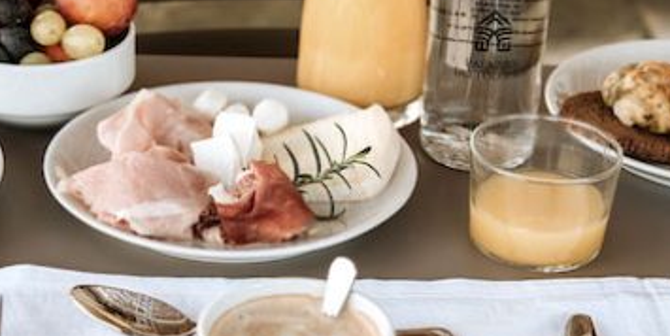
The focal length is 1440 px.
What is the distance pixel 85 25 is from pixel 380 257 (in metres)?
0.31

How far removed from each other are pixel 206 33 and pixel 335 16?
0.43 m

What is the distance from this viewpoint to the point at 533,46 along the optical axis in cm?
107

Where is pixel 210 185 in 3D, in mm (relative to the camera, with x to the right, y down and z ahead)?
(-84, 12, 977)

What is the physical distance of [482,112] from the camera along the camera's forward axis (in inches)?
43.1

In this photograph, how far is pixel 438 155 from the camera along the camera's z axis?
43.1 inches

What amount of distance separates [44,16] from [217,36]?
464mm

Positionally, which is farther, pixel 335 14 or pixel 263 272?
pixel 335 14

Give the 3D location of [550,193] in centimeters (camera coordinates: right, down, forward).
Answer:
(14, 2, 96)

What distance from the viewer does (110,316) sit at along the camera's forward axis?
2.82 ft

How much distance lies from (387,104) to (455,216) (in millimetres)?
162

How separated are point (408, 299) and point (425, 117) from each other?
0.24m

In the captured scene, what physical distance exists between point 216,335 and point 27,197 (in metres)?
0.37

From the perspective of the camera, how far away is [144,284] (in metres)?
0.91

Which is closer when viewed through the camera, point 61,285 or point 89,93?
point 61,285

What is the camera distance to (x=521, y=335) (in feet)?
2.87

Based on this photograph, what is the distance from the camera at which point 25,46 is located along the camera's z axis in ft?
3.51

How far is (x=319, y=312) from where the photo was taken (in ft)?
2.35

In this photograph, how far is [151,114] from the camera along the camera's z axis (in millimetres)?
1025

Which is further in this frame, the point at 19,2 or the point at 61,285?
the point at 19,2

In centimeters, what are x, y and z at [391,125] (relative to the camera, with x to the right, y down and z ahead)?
(4, -3, 102)
